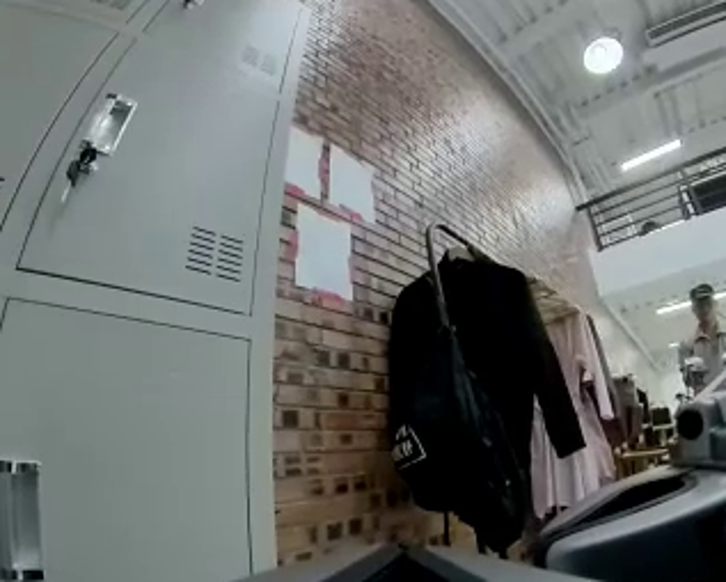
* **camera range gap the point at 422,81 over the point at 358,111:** 0.72m
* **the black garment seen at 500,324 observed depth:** 0.99m
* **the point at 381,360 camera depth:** 1.12m
